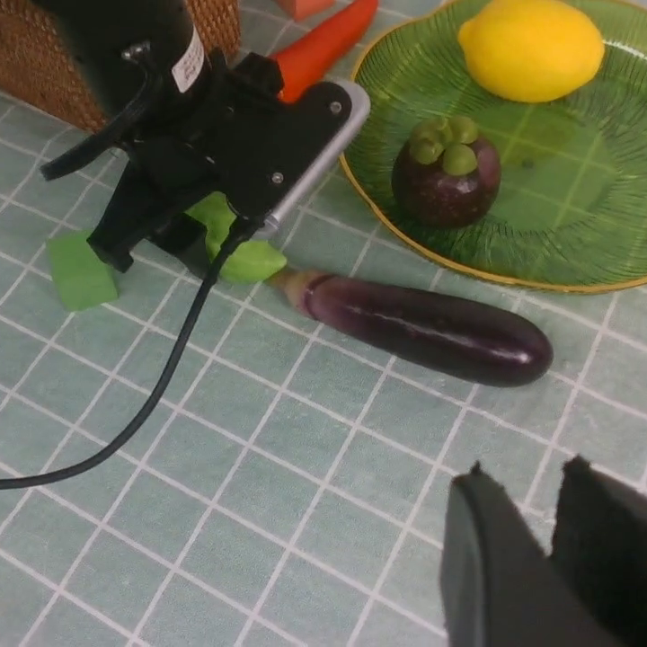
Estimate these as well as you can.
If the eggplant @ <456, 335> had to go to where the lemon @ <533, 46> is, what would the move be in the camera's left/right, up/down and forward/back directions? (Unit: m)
right: 0.068, up: 0.181, forward: 0.068
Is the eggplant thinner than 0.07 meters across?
yep
